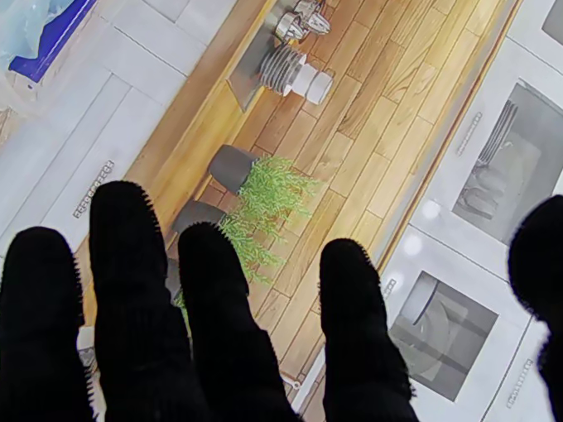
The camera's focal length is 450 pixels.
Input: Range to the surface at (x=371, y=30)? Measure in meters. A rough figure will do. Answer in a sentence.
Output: Along the camera's viewing axis, the surface at (x=371, y=30) is 0.64 meters out.
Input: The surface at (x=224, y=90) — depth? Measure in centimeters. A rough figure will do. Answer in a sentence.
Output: The distance from the camera to the surface at (x=224, y=90) is 58 centimeters.
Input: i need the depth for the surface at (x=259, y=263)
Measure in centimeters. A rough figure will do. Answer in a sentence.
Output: From where the picture was taken, the surface at (x=259, y=263) is about 56 centimeters away.
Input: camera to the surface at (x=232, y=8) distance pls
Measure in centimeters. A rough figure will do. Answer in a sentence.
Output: The camera sees the surface at (x=232, y=8) at a depth of 60 centimeters.
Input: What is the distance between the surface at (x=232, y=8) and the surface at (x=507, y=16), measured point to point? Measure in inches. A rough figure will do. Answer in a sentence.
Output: Measured point to point, the surface at (x=232, y=8) and the surface at (x=507, y=16) are 15 inches apart.
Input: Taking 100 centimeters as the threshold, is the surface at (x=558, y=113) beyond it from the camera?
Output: No
